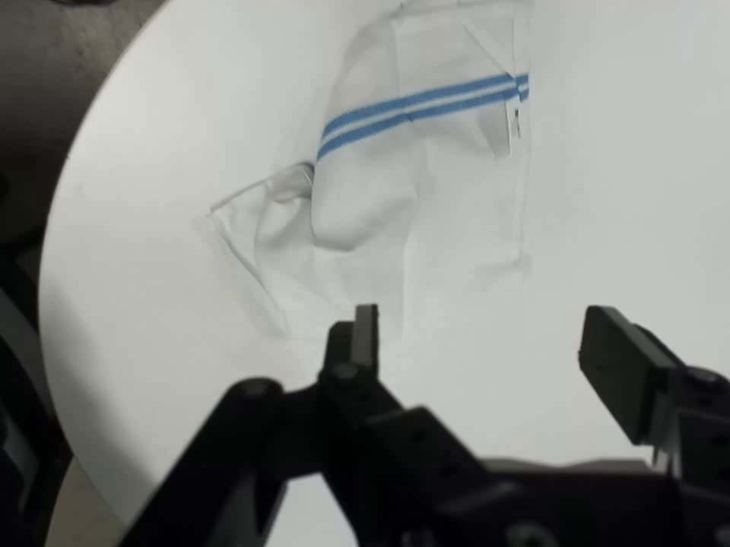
| striped cloth pixel | [378, 178] |
| the spot at pixel [225, 135] range from camera | 49.8cm |
| the round counter @ [665, 189] camera range | 58.6cm |
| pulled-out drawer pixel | Pulled-out drawer not found |
| the spot at pixel [382, 108] distance to camera | 48.8cm |
